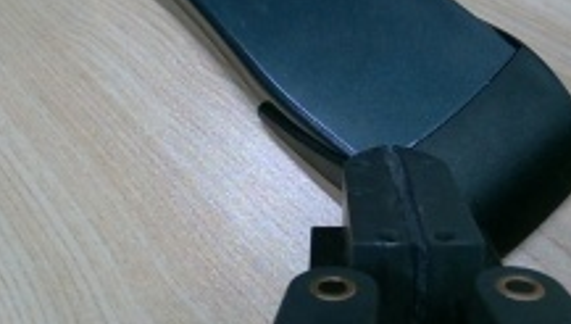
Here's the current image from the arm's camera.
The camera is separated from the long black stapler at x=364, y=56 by 12.7 cm.
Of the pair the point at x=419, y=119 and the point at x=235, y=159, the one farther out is the point at x=235, y=159.
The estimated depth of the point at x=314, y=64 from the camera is 12.9 cm.
